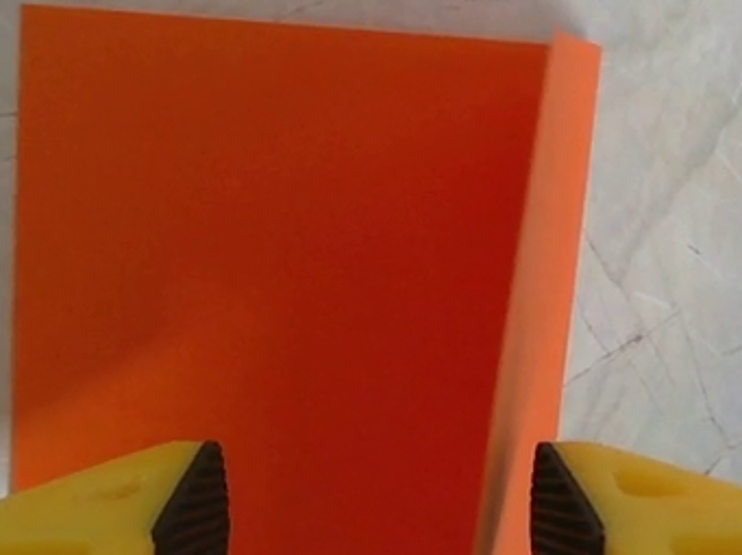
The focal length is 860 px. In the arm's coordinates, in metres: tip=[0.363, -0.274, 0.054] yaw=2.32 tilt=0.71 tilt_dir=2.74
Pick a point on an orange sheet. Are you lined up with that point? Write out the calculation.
Orange sheet: pixel (268, 214)
Spot straight below the gripper: (237, 388)
Offset right in the image ≈ 0.006 m
Offset up in the image ≈ 0.024 m
Image right, in the arm's axes = (cos(yaw), sin(yaw)) = (cos(2.32), sin(2.32)) = (-0.681, 0.732)
Image up, in the arm's axes = (-sin(yaw), cos(yaw)) = (-0.732, -0.681)
Move = offset right · image right + offset up · image up = 0.006 · (-0.681, 0.732) + 0.024 · (-0.732, -0.681) = (-0.022, -0.012) m
New position = tip + move = (0.363, -0.274) + (-0.022, -0.012) = (0.341, -0.286) m
Length of the move = √((-0.022)² + (-0.012)²) = 0.025 m
Lined up (within 0.02 m)? 0.025 ≥ 0.02, so no
